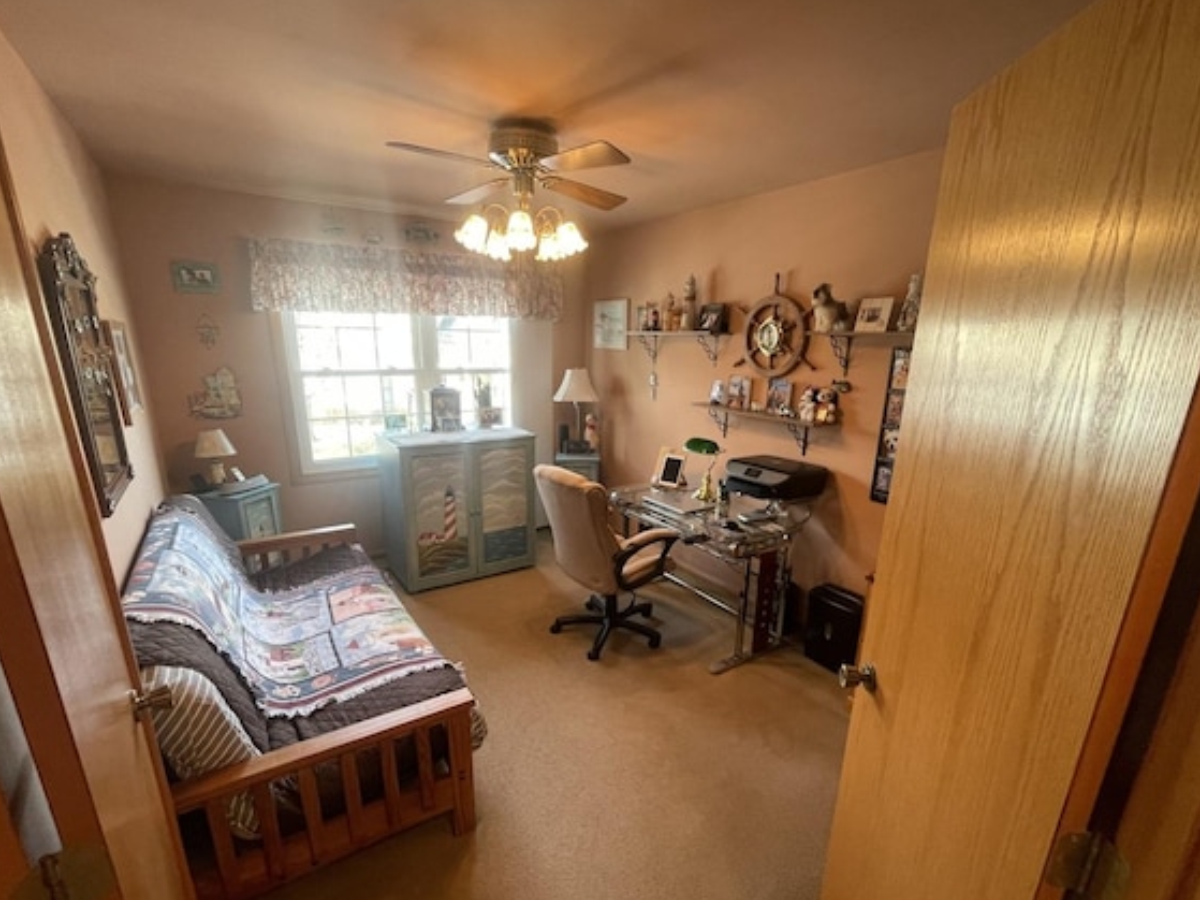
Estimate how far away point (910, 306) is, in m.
2.322
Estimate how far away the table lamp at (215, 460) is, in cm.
311.7
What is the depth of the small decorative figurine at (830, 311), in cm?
269.3
